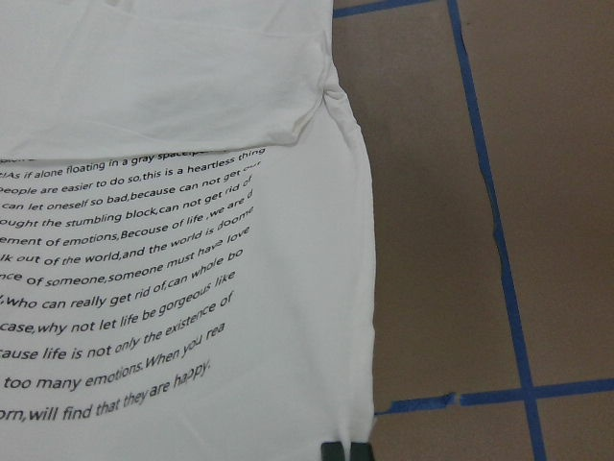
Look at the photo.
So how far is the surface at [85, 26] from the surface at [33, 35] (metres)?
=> 0.064
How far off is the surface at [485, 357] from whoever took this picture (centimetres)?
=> 39.1
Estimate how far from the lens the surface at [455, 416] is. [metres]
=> 0.384
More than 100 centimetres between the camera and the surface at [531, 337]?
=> nope
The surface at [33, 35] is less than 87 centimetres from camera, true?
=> yep
